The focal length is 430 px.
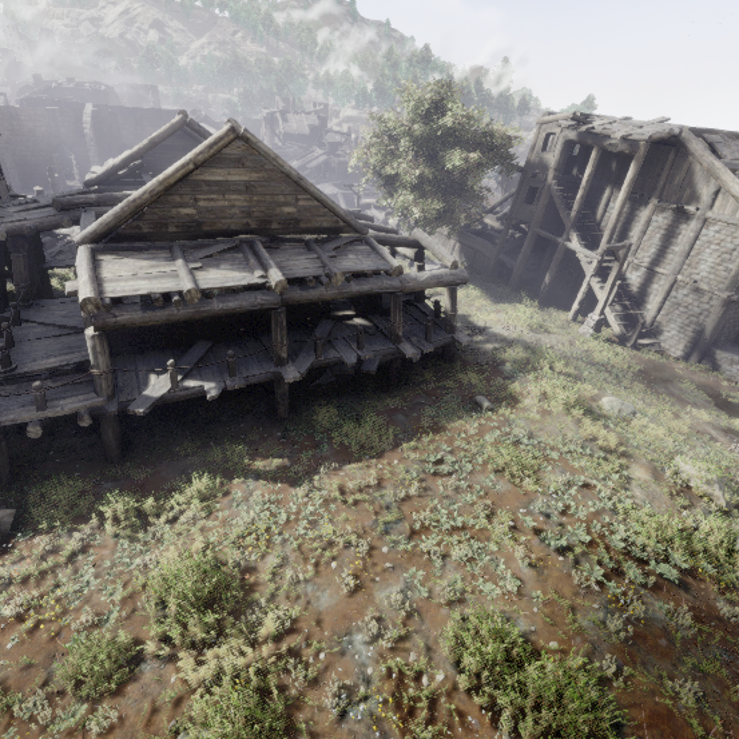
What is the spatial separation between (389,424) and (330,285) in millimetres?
4604

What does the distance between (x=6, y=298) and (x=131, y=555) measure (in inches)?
516

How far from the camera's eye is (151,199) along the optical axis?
11281mm

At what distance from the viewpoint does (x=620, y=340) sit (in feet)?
69.4

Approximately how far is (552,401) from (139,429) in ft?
41.0

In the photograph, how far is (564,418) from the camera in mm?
13068

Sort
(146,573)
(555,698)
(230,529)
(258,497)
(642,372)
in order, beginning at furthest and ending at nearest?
(642,372)
(258,497)
(230,529)
(146,573)
(555,698)

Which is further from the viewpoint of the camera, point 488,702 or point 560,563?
point 560,563

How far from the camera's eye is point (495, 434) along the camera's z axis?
12259 millimetres

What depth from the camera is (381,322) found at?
15.9m

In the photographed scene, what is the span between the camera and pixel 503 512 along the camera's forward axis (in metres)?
9.79

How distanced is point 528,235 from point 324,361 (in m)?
17.7

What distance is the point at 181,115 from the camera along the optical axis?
1815 cm

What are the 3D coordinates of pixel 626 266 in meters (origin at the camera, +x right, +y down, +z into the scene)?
(13.51, -5.46, 22.49)

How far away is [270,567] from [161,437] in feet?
19.3

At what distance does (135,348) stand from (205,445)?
3565mm

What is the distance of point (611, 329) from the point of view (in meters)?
23.5

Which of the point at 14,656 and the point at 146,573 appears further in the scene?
the point at 146,573

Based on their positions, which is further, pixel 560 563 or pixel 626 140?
pixel 626 140

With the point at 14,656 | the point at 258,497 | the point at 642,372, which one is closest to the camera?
the point at 14,656

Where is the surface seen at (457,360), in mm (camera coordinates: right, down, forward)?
(3452, -396, 16837)

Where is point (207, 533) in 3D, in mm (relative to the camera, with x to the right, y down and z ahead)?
(-3523, 3556, 9421)

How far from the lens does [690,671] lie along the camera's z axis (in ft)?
22.8
